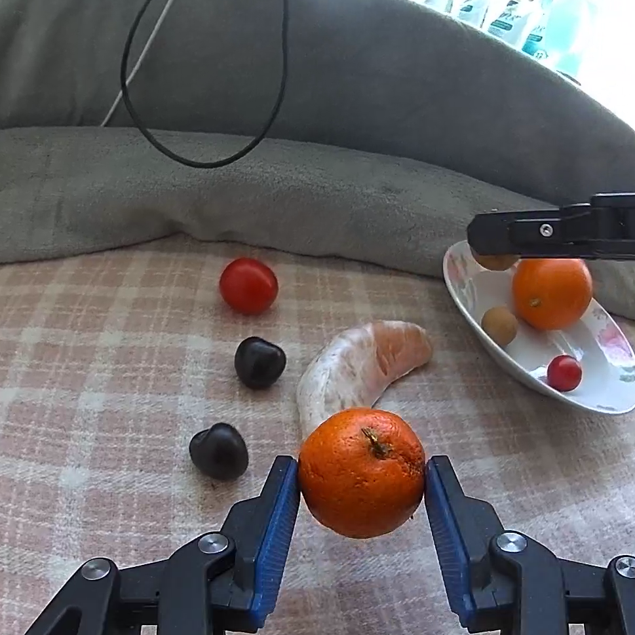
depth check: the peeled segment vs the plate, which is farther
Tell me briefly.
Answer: That's the plate.
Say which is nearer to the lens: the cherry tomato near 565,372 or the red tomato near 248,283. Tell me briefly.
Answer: I'd say the red tomato.
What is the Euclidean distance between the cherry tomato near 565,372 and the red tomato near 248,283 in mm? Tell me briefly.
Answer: My estimate is 204 mm.
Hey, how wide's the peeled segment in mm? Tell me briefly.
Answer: roughly 38 mm
